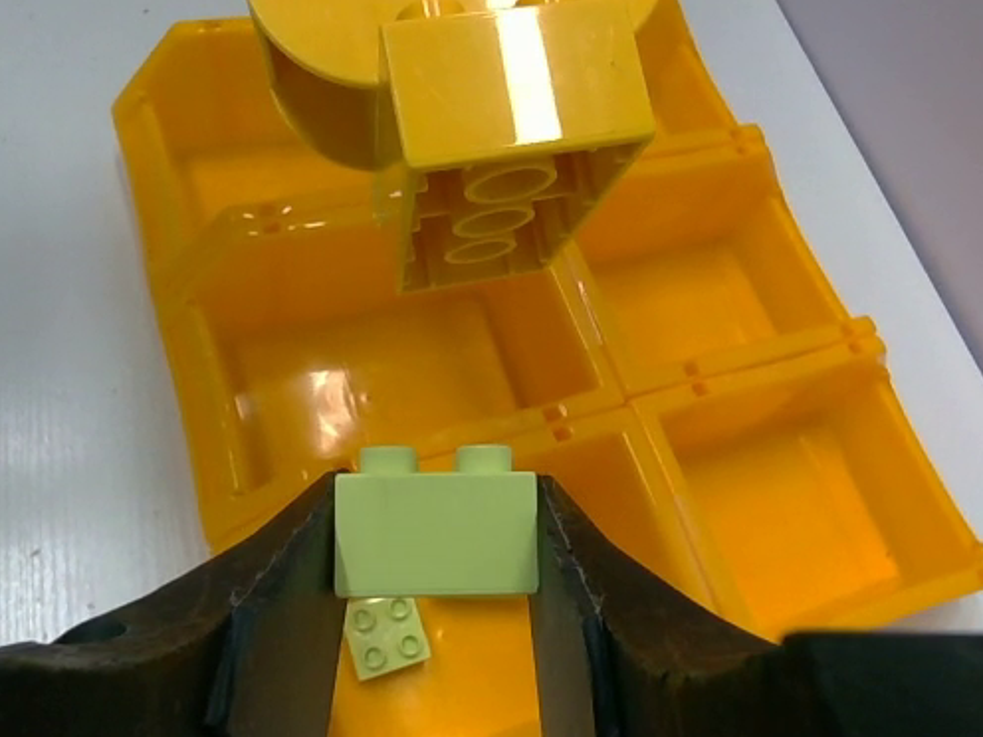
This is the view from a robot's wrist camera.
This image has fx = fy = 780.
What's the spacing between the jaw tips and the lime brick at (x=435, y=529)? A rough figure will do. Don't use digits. Two centimetres.
